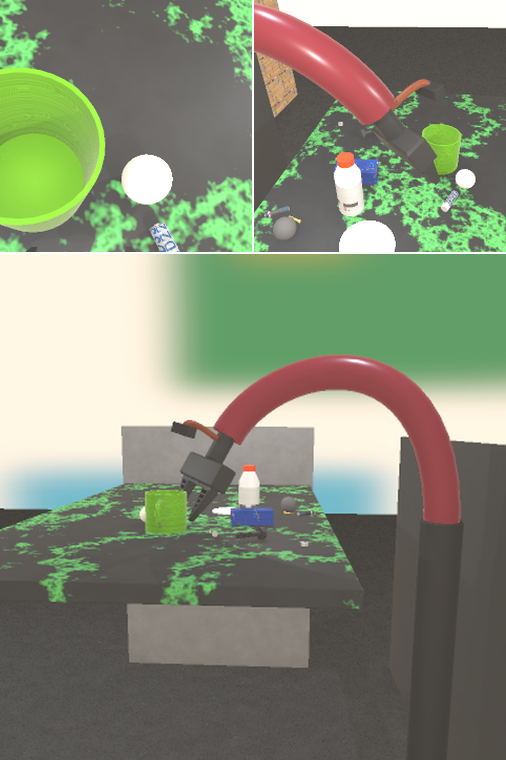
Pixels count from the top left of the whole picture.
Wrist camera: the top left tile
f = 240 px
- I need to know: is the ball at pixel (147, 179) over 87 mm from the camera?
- yes
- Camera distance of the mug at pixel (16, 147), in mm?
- 188 mm
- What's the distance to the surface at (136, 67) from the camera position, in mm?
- 265 mm
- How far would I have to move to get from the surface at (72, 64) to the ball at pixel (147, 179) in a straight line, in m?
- 0.14 m
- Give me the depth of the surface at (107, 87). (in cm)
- 24 cm
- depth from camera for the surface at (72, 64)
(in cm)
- 25 cm
